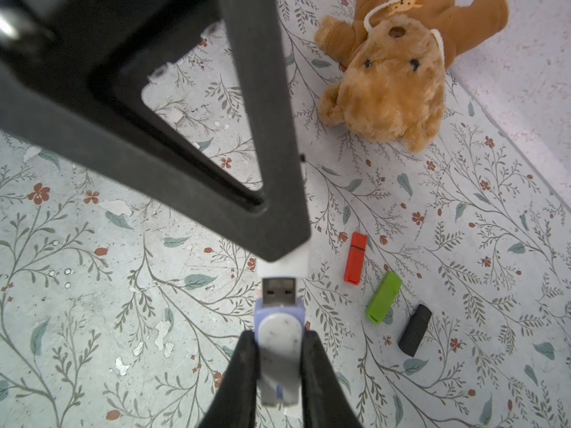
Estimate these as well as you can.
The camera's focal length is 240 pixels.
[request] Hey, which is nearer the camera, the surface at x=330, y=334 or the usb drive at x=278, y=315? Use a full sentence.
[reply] Out of the surface at x=330, y=334 and the usb drive at x=278, y=315, closest to the camera is the usb drive at x=278, y=315.
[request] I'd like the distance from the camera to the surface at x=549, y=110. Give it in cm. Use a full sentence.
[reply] In camera coordinates, the surface at x=549, y=110 has a depth of 38 centimetres.
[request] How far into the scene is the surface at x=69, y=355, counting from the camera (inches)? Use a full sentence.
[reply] The surface at x=69, y=355 has a depth from the camera of 8 inches.
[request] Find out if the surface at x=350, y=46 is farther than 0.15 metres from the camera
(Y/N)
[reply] Y.
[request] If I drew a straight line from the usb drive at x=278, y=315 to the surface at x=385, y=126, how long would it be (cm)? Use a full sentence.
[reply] The distance of the usb drive at x=278, y=315 from the surface at x=385, y=126 is about 25 centimetres.
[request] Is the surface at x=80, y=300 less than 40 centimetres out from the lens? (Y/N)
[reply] Y.
